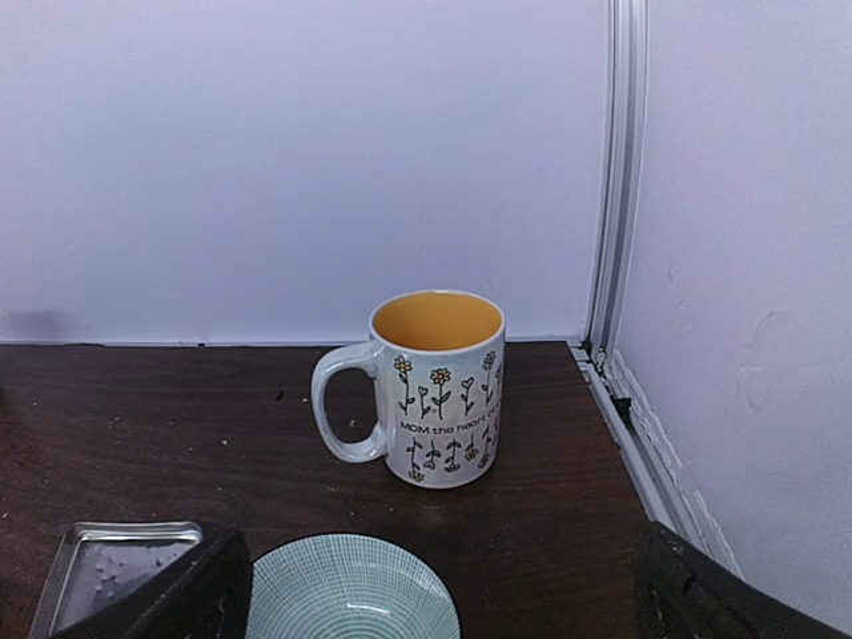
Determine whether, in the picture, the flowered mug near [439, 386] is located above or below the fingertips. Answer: In the picture, the flowered mug near [439, 386] is above the fingertips.
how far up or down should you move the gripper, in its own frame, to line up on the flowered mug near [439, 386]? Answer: The up/down move of the end effector in its own frame that lines it up with the flowered mug near [439, 386] is 54 mm down.
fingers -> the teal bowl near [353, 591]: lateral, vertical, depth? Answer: Should be 43 mm left, 128 mm down and 67 mm forward.
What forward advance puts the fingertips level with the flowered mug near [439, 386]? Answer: Close to 158 mm.
